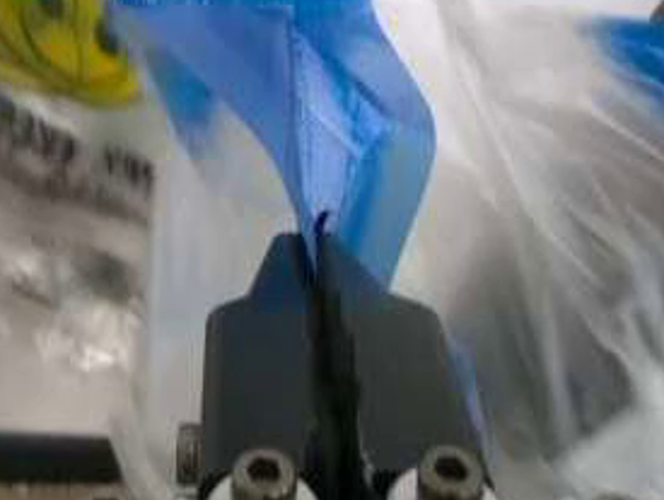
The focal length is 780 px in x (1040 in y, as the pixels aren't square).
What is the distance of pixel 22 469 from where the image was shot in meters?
0.667

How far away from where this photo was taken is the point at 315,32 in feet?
0.480

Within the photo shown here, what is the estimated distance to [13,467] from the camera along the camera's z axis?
66.1 centimetres

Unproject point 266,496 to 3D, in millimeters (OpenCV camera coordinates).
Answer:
(-7, 20, 83)

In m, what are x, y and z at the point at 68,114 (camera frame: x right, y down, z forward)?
(-0.156, -0.061, 0.454)

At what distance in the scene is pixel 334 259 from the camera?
0.402 ft

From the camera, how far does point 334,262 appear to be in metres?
0.122

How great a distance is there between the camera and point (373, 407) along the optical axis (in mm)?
96

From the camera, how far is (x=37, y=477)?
0.682 metres

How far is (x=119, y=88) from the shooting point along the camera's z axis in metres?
0.451

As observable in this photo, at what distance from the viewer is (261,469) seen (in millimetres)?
87

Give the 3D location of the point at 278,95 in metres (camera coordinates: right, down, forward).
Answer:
(-0.010, -0.021, 0.143)
